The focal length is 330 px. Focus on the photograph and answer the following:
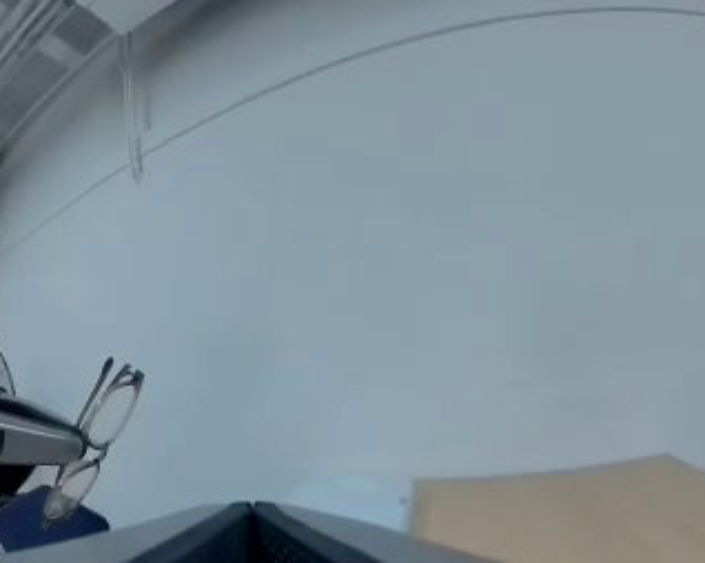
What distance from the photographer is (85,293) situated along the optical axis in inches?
50.26

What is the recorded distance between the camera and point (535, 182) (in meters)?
0.93

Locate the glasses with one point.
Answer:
(98,408)

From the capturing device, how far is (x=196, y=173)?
122.2 cm

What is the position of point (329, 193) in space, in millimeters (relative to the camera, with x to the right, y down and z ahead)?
(-67, -276, 1065)

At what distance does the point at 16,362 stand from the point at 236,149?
6.270 feet

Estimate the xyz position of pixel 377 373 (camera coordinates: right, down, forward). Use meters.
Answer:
(0.076, 0.251, 0.919)

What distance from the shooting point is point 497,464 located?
2.628 feet

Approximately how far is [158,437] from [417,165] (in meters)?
1.31

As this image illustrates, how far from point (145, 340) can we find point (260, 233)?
0.64 m

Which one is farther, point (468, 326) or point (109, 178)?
point (109, 178)

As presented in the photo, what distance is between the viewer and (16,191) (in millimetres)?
1682

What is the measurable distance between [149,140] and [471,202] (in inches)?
53.90

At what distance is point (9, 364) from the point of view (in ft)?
4.57

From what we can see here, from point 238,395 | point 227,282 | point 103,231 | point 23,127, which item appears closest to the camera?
point 238,395

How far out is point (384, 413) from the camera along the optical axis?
0.89 m

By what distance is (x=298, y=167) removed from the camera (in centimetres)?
111.2
